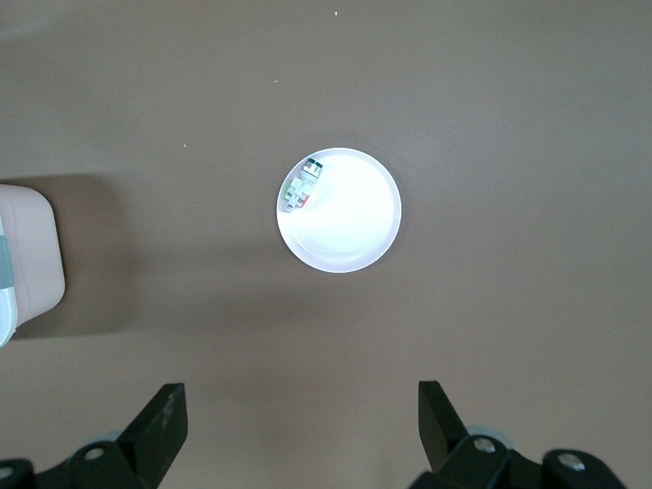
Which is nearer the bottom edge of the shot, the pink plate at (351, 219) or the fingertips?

The fingertips

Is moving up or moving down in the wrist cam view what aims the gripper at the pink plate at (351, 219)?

Up

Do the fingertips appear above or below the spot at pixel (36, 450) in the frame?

Above

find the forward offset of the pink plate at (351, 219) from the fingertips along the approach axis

44.3 centimetres

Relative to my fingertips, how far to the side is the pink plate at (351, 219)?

Right 5.1 centimetres

